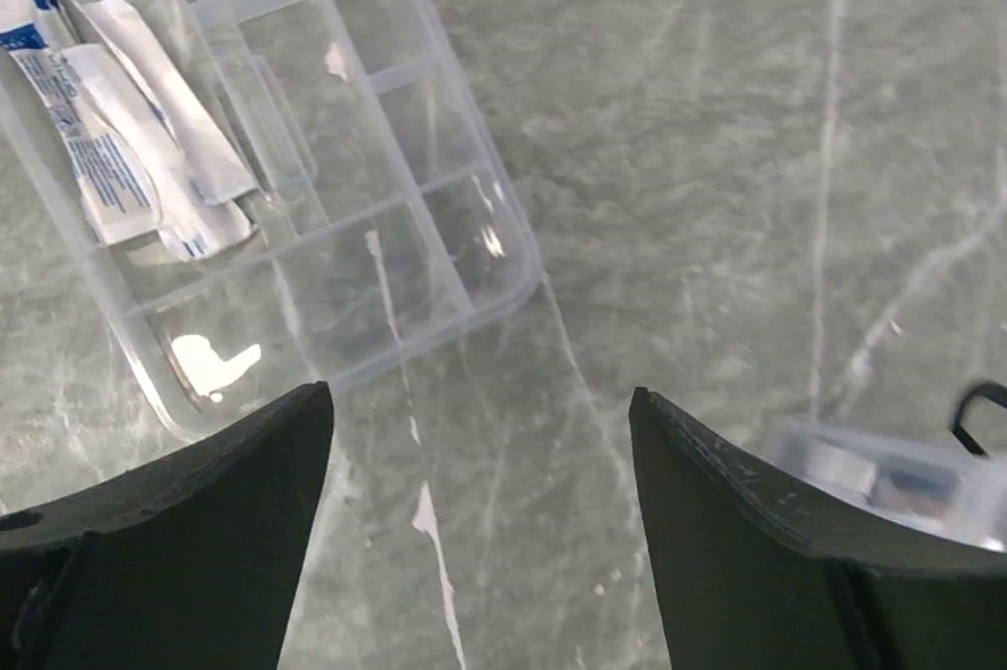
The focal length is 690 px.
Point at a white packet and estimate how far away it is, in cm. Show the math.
Position in the image: (222, 176)
Edges: (99, 2), (233, 196)
Span in pixels = √((233 − 99)² + (196 − 2)²) = 236 px
True span ≈ 8.2 cm
Depth = focal length × true span / span in pixels = 690 × 8.2 / 236 = 24.0 cm
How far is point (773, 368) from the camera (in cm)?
33.9
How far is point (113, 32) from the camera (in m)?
0.247
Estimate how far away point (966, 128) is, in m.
0.367
